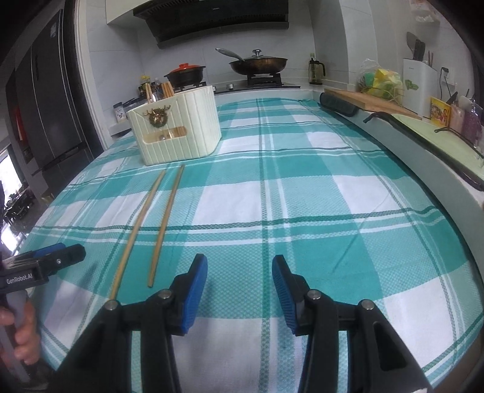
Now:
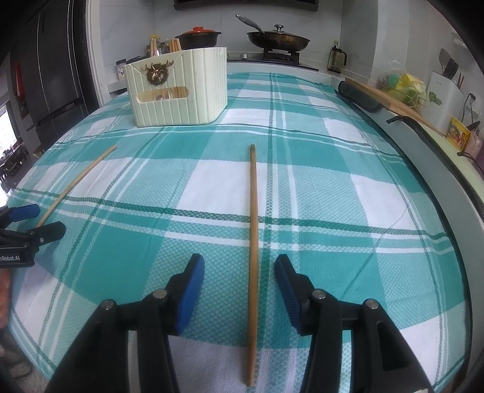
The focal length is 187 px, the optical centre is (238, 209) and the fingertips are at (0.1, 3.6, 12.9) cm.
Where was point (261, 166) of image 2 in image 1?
[255, 183]
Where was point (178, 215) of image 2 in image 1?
[194, 229]
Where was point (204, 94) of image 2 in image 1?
[200, 131]
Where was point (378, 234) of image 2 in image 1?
[362, 218]
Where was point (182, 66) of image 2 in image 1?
[178, 109]
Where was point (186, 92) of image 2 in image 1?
[184, 131]
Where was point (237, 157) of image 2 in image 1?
[235, 180]
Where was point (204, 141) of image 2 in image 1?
[206, 170]
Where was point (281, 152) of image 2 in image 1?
[271, 169]
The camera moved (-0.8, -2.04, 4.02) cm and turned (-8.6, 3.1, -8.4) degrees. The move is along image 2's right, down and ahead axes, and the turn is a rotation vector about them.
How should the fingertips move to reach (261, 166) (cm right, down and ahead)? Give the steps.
Same point in image 1: (255, 183)
Lens distortion: small
Without the rotation = (255, 183) rotated by (8.6, -3.1, 8.4) degrees = (251, 156)
Disparity in x = 251 - 261 = -10 px
Pixels from centre = 251 - 238 = 13 px
Depth = (focal length * move right - pixels from centre * move ahead) / disparity = (187 * (-0.8) - 13 * 4.02) / (-10) = (-149.6 - 52.26) / (-10) = -201.86 / (-10) = 20.2 cm
Right of the camera = (x - centre x) * depth / focal length = (261 - 238) * 20.2 / 187 = 2.5 cm
Down from the camera = (y - centre y) * depth / focal length = (166 - 209) * 20.2 / 187 = -4.6 cm
Offset = (right, down, depth) - fingertips = (2.5, -4.6, 20.2) - (0.1, 3.6, 12.9) = (2.4, -8.2, 7.3) cm
Would the fingertips close on that exact spot? no
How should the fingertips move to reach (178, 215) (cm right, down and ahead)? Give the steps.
Same point in image 1: (194, 229)
Lens distortion: small
Without the rotation = (194, 229) rotated by (8.6, -3.1, 8.4) degrees = (183, 194)
Disparity in y = 194 - 215 = -21 px
Pixels from centre = 194 - 209 = -15 px
Depth = (focal length * move down - pixels from centre * move ahead) / disparity = (187 * (-2.04) - (-15) * 4.02) / (-21) = (-381.48 - (-60.3)) / (-21) = -321.18 / (-21) = 15.3 cm
Right of the camera: about -5.1 cm
Down from the camera: about 0.6 cm
Offset = (right, down, depth) - fingertips = (-5.1, 0.6, 15.3) - (0.1, 3.6, 12.9) = (-5.2, -3.0, 2.4) cm
Would the fingertips close on that exact spot? no
